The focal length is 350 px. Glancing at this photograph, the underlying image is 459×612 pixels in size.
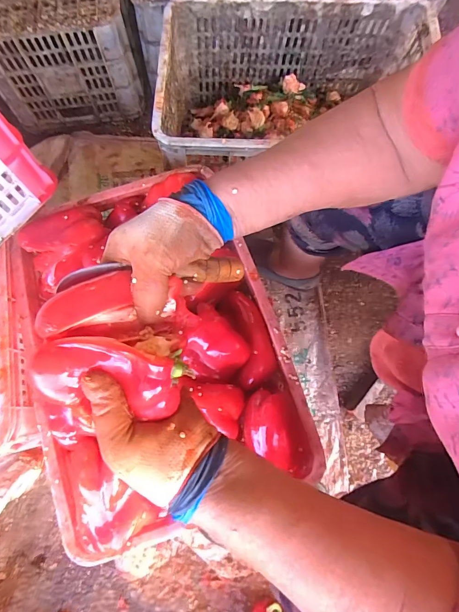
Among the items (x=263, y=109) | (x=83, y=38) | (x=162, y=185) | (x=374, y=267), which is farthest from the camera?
(x=263, y=109)

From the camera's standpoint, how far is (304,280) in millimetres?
773

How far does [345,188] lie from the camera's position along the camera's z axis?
12.87 inches

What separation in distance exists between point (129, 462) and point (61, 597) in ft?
2.136

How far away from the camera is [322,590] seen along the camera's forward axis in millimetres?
250

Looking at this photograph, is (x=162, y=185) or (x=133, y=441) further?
(x=162, y=185)

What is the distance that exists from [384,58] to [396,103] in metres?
0.659

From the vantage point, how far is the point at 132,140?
852 millimetres

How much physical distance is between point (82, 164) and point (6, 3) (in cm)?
33.8

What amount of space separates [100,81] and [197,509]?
875 mm

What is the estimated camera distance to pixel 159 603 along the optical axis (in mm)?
697

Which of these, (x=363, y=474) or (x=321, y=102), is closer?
(x=363, y=474)

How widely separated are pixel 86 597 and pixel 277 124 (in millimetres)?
1048

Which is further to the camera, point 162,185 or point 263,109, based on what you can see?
point 263,109

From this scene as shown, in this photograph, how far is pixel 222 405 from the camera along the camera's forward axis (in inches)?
18.21

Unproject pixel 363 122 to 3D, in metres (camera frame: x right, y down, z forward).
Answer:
(0.115, -0.160, 0.301)

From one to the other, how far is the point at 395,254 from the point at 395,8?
0.577 metres

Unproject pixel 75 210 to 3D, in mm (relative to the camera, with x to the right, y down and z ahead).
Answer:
(-247, -155, 535)

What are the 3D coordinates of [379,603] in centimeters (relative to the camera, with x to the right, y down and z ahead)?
(9.0, 18.1, 24.0)

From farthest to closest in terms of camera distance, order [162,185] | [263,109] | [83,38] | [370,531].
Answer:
[263,109] > [83,38] > [162,185] > [370,531]

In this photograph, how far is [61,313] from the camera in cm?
27.6

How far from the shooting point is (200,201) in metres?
0.299

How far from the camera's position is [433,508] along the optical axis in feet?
1.107
